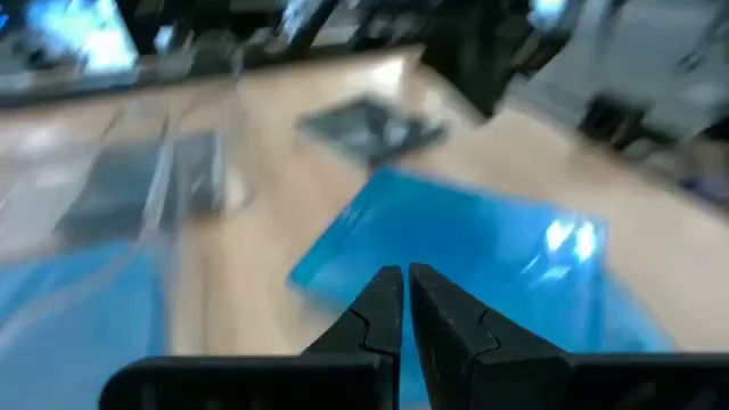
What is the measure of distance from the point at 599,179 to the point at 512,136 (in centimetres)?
10.3

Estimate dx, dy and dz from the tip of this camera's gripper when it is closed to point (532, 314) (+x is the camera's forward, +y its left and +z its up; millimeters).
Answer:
(93, -81, -39)

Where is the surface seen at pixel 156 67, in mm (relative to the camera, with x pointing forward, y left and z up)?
(581, 335, 226)

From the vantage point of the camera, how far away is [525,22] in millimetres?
298

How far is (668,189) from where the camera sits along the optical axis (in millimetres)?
321

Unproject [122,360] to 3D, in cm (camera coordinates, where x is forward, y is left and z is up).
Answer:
(20.4, 13.7, -8.4)

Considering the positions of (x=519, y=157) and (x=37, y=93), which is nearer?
(x=519, y=157)

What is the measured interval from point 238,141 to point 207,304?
0.233m

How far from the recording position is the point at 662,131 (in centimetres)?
33.4

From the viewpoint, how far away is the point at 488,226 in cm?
25.6

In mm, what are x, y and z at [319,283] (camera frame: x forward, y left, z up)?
(229, 30, -45)

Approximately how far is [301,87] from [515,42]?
13.30 inches

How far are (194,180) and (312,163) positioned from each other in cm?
11.7

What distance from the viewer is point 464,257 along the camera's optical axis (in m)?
0.235

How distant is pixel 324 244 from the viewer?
0.252m

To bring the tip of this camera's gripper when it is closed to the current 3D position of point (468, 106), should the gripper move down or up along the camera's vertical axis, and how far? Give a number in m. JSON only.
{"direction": "up", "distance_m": 0.099}

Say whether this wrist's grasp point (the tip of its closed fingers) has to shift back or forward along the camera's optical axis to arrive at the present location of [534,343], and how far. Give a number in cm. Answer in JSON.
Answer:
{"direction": "back", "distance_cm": 4.9}

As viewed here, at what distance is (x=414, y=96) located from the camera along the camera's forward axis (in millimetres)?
506

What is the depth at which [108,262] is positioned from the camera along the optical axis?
26.7 cm

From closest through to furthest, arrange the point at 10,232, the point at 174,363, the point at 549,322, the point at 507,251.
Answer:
1. the point at 174,363
2. the point at 549,322
3. the point at 507,251
4. the point at 10,232

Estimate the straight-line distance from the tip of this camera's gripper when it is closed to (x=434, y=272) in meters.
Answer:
0.014

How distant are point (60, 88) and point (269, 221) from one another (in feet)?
1.549

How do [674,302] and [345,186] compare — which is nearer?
[674,302]

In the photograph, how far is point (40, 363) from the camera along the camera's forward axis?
0.673ft

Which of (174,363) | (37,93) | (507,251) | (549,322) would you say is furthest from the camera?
(37,93)

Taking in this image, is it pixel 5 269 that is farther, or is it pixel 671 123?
pixel 671 123

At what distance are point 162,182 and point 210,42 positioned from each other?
337 millimetres
